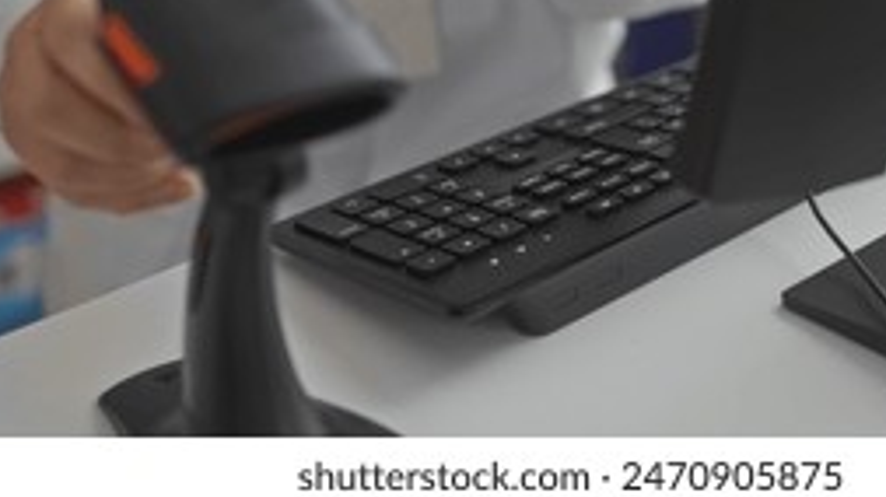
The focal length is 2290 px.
### The black barcode scanner and the black keyboard: which is further from the camera?
It would be the black keyboard.

### Which is the more distant of point 82,92 and point 443,103?
Point 443,103 is the more distant one.

### How far off is the product on shelf at 5,253 from whoever took this picture?
The camera is 245.3cm from the product on shelf at 5,253.

